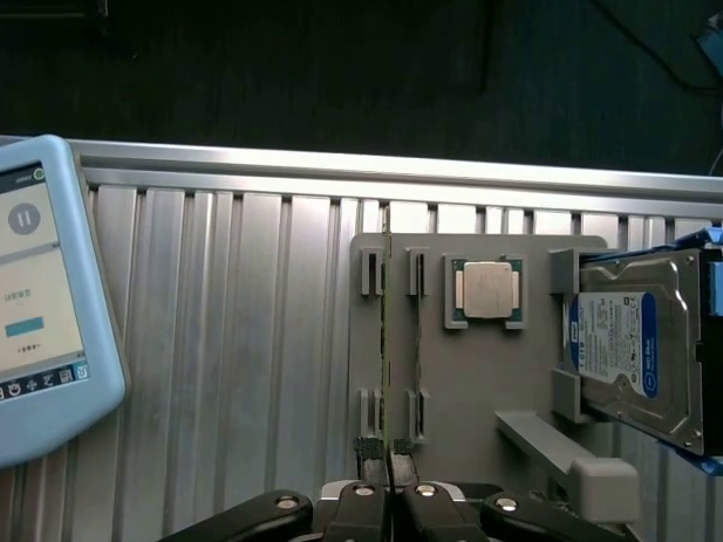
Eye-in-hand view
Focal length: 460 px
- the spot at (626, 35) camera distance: 50.2 in
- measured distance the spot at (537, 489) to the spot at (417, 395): 5.0 in
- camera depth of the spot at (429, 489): 4.4 in
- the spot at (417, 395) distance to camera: 13.5 in
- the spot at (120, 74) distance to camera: 47.6 in
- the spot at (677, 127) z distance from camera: 49.6 in
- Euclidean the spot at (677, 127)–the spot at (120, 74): 59.6 in
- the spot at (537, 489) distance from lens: 14.2 in
